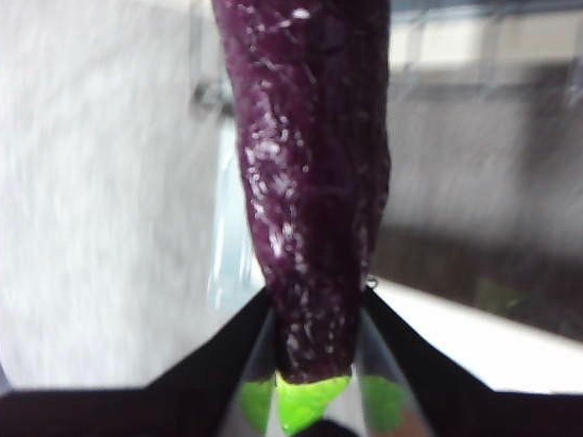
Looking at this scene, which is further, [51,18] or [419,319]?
[51,18]

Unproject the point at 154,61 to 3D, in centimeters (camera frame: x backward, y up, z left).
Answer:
(-38.1, 12.4, 10.8)

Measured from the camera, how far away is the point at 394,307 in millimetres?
244

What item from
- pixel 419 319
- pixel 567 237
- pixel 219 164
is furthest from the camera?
pixel 219 164

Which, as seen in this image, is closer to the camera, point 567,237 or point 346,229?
point 346,229

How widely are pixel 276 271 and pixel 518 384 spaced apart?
5.90 inches

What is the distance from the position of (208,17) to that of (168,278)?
0.657 ft

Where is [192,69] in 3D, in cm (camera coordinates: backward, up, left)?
(-34.8, 10.7, 7.1)

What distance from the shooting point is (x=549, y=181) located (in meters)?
0.19

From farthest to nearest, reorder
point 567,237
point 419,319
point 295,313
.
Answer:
1. point 419,319
2. point 567,237
3. point 295,313

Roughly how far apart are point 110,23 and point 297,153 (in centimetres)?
39.5

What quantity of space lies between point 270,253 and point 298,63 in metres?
0.04

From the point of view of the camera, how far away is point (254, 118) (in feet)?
0.32

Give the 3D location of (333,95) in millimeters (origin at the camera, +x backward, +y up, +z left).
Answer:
(-92, 24, -8)

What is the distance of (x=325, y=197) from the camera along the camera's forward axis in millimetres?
100

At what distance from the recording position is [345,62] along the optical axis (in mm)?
91

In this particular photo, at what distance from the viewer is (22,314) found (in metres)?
0.64

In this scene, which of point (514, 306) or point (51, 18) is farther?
point (51, 18)

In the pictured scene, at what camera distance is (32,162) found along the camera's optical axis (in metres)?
0.57

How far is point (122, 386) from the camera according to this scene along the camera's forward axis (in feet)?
1.51

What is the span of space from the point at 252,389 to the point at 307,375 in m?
0.02

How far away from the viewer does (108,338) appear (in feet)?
1.55

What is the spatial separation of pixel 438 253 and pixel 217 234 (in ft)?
0.56
